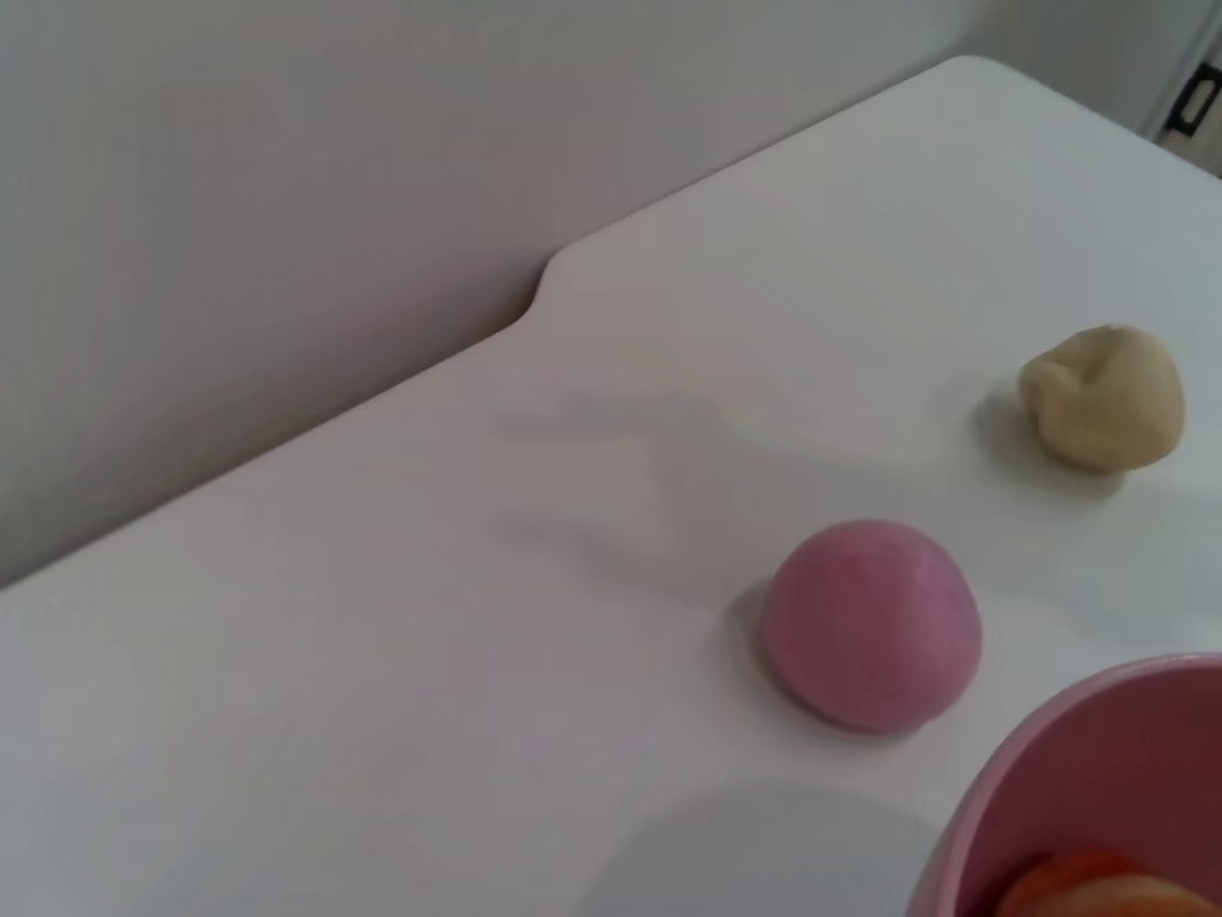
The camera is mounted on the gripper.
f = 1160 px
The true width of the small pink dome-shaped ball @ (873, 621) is 0.062m.
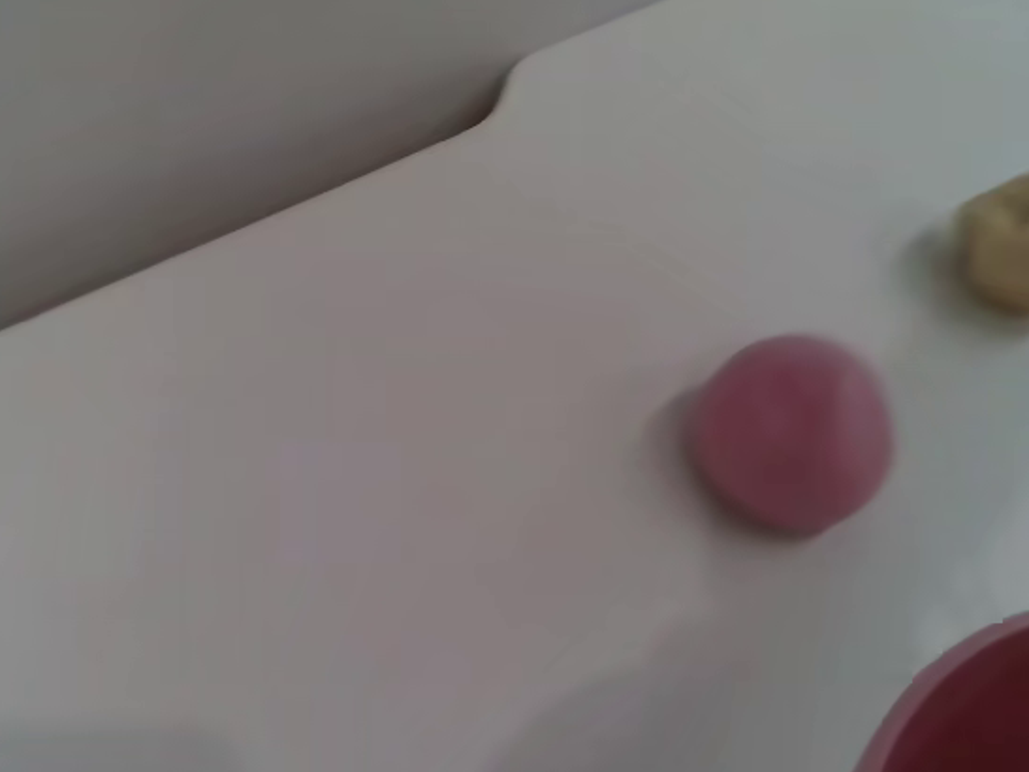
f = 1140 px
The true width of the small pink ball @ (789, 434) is 0.063m.
